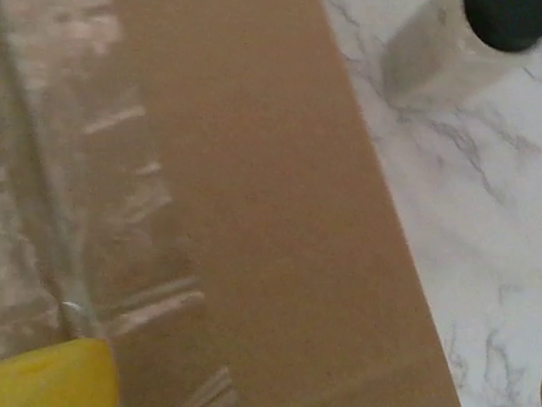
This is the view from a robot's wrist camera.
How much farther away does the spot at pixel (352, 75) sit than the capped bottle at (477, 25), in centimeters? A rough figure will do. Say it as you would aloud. nine centimetres
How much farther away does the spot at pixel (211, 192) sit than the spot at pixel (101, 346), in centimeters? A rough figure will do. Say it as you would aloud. two centimetres
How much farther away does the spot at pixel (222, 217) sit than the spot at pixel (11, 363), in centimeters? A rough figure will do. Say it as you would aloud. three centimetres
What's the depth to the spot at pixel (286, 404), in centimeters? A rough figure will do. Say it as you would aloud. eleven centimetres
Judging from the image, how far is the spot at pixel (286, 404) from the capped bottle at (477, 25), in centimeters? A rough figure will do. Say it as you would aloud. eighteen centimetres
